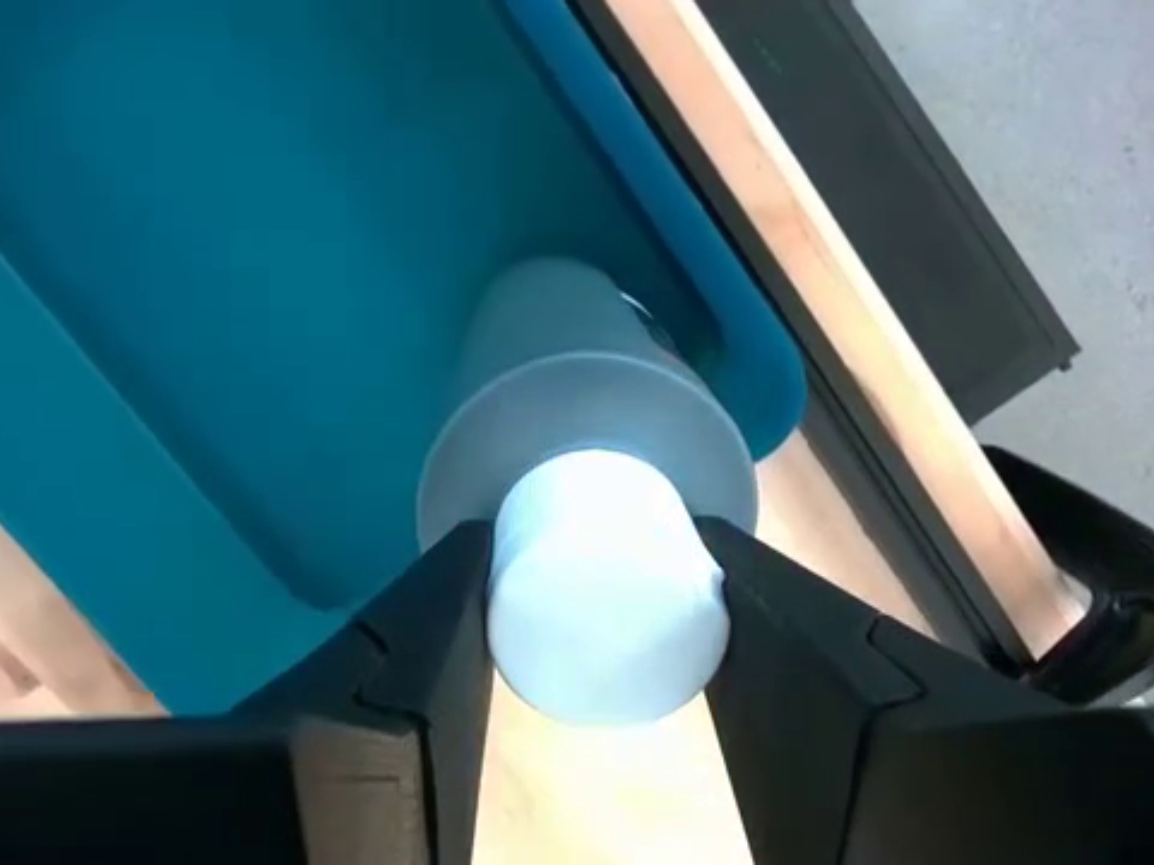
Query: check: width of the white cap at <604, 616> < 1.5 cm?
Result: No
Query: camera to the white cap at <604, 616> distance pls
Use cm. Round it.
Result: Approximately 9 cm
